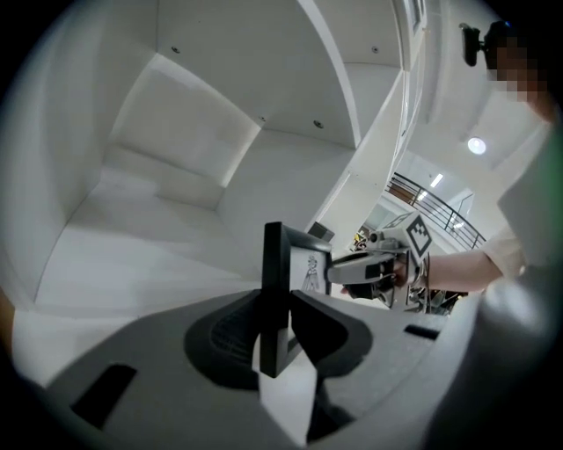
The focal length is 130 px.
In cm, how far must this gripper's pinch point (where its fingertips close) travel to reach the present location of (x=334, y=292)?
29.2

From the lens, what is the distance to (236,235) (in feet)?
0.834

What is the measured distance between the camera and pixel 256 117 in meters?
0.218

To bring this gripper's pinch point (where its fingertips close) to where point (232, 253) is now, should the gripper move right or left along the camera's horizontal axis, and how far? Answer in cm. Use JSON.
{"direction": "left", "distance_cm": 9.0}

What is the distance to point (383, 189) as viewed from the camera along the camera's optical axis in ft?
2.164

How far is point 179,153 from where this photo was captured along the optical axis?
20.3 cm

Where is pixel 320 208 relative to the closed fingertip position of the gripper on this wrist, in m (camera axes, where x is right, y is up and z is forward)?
(0.044, 0.074, 0.061)

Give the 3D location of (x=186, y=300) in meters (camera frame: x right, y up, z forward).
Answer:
(-0.095, -0.076, 0.106)

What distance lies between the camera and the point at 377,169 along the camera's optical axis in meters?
0.533

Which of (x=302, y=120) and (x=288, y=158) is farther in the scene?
(x=288, y=158)

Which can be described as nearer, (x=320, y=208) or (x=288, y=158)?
(x=320, y=208)

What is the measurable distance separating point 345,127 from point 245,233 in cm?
22.0

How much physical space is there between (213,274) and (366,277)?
8.07 inches

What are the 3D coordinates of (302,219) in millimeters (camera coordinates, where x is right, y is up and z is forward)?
(29, 7, 180)

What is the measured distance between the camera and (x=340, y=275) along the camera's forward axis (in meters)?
0.167

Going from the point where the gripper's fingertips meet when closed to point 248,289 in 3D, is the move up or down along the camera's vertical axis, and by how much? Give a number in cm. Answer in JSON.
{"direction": "down", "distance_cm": 3.9}

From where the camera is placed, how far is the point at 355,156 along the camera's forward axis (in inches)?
6.06

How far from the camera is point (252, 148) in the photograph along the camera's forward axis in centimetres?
27.0

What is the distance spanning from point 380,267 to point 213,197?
0.358 metres

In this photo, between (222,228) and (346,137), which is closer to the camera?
(346,137)

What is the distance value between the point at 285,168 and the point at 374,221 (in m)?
5.221

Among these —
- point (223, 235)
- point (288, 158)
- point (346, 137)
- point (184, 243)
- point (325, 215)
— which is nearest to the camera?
point (346, 137)

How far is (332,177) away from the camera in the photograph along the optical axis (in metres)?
0.163

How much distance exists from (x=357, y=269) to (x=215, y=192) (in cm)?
32.6

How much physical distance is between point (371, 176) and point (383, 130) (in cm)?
36.6

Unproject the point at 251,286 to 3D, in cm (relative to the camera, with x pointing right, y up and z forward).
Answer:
(-4.3, -9.0, 18.1)

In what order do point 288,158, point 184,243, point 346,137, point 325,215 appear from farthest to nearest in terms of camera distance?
point 325,215 > point 288,158 > point 184,243 > point 346,137
